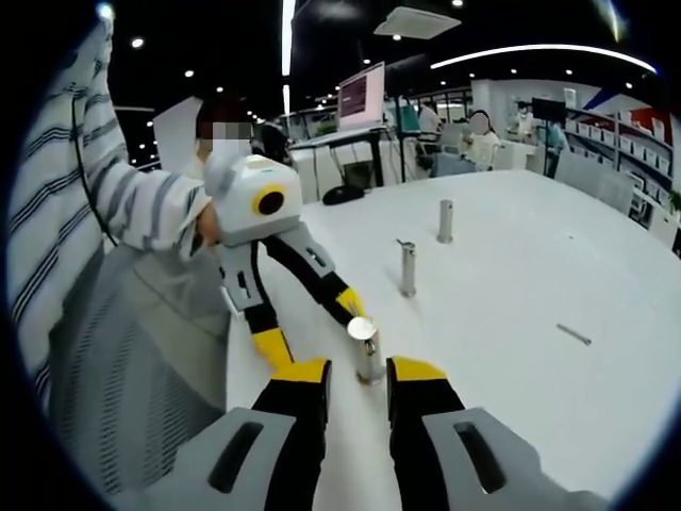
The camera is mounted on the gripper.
Operator: Out of the spot at (x=541, y=249) and the spot at (x=291, y=359), which is closer in?
Robot: The spot at (x=291, y=359).
Operator: What depth would a depth sensor at the camera report for the spot at (x=205, y=352)? (in inches)
Robot: 8.1 in.
Operator: How far is the spot at (x=211, y=383) from me, looking through this camera? (in inches)
Robot: 7.2 in.
Operator: What's the distance from my viewpoint to the spot at (x=461, y=211)? (in inches)
Robot: 17.1 in.
